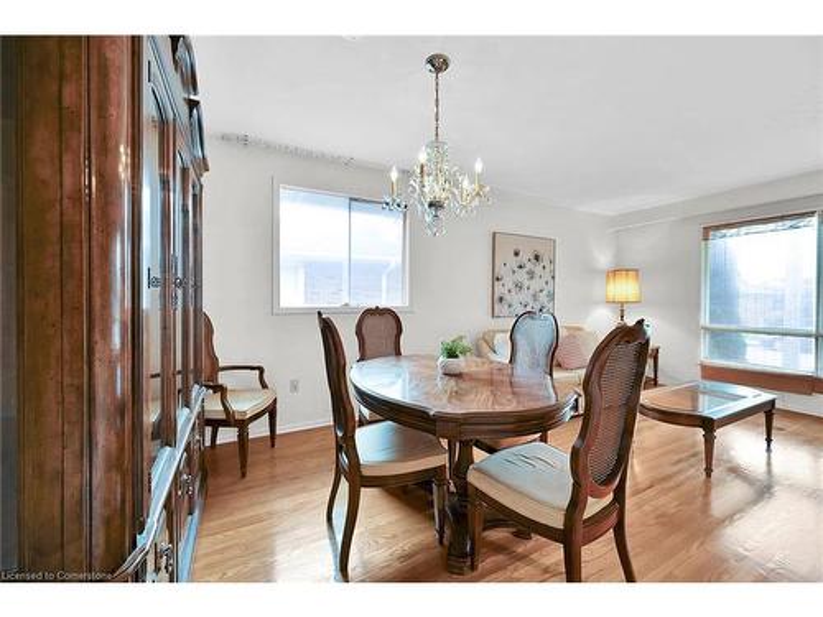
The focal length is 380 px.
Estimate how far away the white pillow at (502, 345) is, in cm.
397.3
